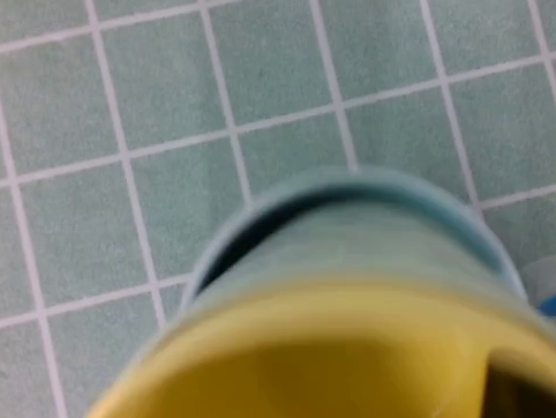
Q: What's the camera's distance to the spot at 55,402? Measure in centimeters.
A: The camera is 25.0 centimeters from the spot at 55,402.
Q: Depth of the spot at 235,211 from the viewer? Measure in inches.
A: I'd say 10.1 inches.
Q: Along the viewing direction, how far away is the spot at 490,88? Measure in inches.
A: Around 10.3 inches.
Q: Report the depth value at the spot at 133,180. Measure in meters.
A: Around 0.255 meters.
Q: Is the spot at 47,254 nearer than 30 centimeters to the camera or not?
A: Yes
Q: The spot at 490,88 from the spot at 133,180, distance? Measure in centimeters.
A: I'd say 13.7 centimeters.
